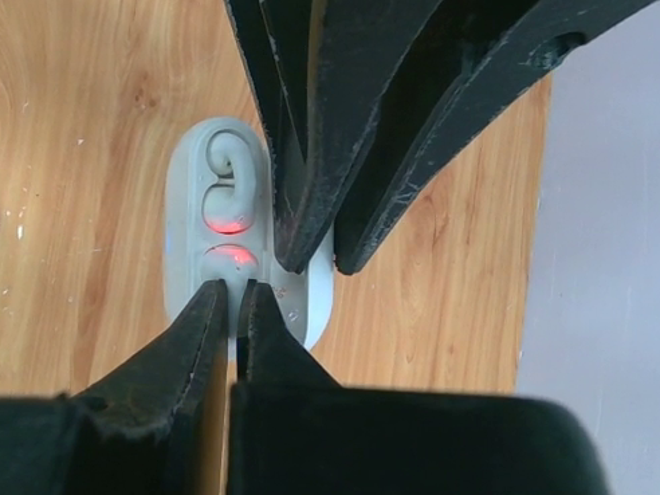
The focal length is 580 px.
For the log: distance between the surface at (x=396, y=125) and the surface at (x=185, y=266)?
0.069 metres

Does the surface at (x=323, y=126) sit beyond the 0.14 metres mark from the camera? Write 1 for yes and 0 for no.
0

Identify whichever of the surface at (x=48, y=31) and the surface at (x=396, y=125) lies farther from the camera.
the surface at (x=48, y=31)

